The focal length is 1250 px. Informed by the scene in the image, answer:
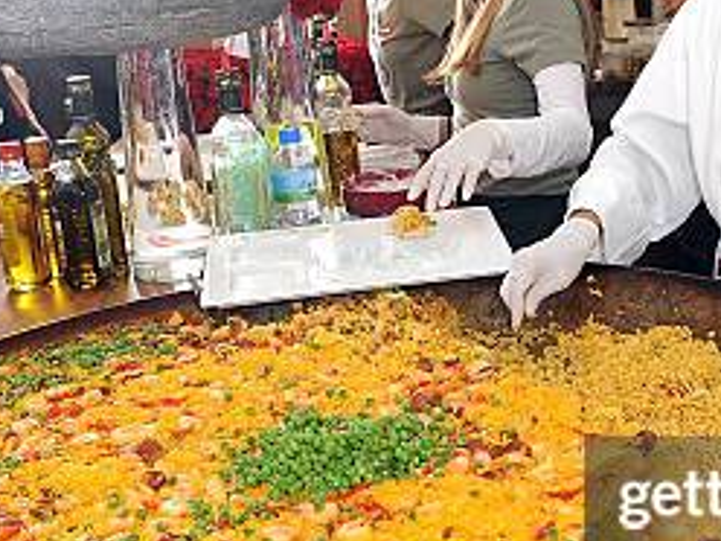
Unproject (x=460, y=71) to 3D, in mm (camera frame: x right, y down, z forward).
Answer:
(264, -517, 3274)

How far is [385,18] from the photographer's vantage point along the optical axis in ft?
13.1

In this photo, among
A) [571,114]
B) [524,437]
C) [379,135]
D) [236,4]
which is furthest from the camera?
[379,135]

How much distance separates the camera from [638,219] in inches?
85.5

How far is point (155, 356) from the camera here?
2.02 meters

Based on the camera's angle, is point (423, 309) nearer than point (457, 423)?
No

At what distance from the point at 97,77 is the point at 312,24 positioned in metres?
0.87

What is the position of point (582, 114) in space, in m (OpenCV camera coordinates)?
(0.52, -0.36, 2.89)

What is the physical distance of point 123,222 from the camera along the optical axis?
2788 mm

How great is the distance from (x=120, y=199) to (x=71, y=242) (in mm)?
354

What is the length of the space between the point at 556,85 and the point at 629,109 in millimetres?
706

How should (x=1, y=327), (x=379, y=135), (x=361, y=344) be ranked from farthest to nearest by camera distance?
(x=379, y=135), (x=1, y=327), (x=361, y=344)

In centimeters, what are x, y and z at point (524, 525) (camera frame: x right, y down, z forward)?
(19, 29, 141)

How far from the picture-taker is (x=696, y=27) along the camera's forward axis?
2.22m

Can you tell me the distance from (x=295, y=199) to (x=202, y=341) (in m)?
0.62

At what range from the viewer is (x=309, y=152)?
2.63 metres

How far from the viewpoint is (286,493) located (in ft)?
5.07

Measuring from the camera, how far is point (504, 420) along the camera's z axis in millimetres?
1683

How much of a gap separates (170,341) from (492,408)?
60 cm

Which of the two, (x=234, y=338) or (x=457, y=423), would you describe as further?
(x=234, y=338)

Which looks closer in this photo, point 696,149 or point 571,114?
point 696,149

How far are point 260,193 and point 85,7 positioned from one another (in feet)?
4.36

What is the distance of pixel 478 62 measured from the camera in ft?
10.5
